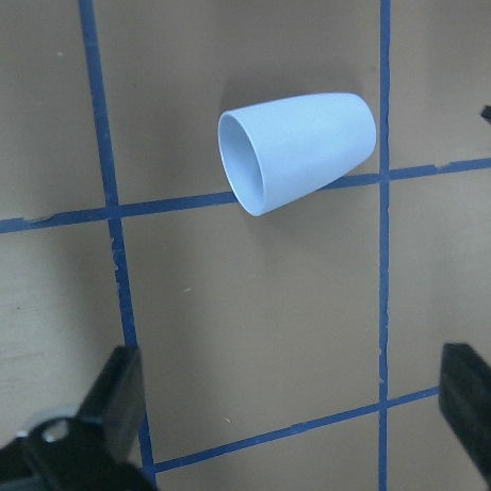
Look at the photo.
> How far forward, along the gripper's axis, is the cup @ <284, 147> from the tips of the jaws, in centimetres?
19.9 centimetres.
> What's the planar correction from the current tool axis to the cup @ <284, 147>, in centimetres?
0.5 centimetres right; 5.8 centimetres up.
